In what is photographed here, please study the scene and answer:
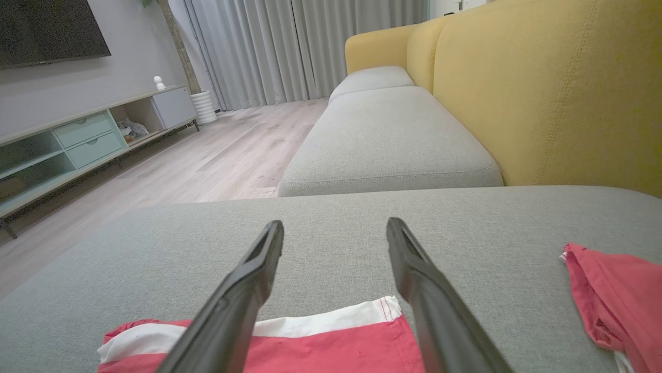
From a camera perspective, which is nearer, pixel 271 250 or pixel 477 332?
pixel 477 332

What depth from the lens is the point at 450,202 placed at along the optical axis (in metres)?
0.407

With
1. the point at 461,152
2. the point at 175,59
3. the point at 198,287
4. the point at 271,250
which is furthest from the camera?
the point at 175,59

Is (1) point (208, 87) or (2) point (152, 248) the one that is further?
(1) point (208, 87)

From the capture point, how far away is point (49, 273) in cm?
42.2

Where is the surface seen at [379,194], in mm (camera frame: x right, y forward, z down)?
(89, 475, -25)

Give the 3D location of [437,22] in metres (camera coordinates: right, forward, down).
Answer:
(0.612, 1.440, -1.070)

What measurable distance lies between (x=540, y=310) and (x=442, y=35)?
1.415 metres

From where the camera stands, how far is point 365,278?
289 millimetres

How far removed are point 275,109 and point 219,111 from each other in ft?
3.621

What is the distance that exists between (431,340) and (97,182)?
2.694 metres

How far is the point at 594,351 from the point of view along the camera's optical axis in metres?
0.197

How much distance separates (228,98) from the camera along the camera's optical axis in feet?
12.415

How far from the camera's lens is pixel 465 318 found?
65mm

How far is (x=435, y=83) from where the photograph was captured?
4.484 feet

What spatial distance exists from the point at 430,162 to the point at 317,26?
11.105 ft

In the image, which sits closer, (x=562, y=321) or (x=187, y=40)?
(x=562, y=321)

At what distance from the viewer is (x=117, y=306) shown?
31.8 centimetres

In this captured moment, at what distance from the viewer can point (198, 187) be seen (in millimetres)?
1577

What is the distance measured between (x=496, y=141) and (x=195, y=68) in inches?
150.46

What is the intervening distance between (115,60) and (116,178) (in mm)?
1223

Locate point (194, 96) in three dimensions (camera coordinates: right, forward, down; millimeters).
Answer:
(-1612, 2971, -1312)

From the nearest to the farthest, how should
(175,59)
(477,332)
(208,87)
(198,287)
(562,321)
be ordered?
(477,332) < (562,321) < (198,287) < (175,59) < (208,87)
